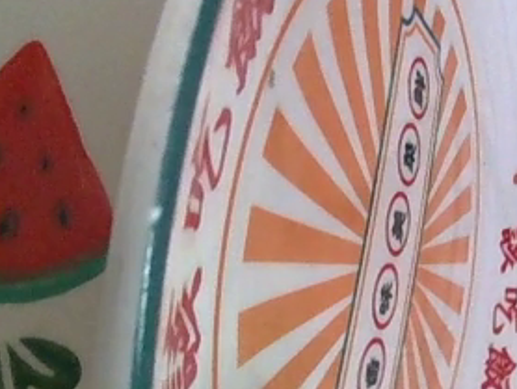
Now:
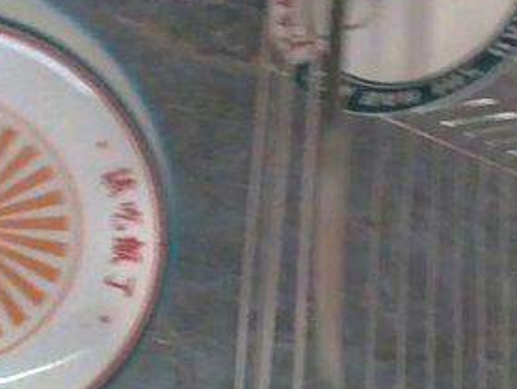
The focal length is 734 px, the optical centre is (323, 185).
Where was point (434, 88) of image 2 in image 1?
out of view
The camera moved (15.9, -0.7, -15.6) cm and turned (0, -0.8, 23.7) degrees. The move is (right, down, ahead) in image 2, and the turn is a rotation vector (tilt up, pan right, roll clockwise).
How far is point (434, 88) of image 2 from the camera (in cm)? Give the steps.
Match in image 1: out of view, so can't triangulate
Estimated depth ≈ 38.2 cm
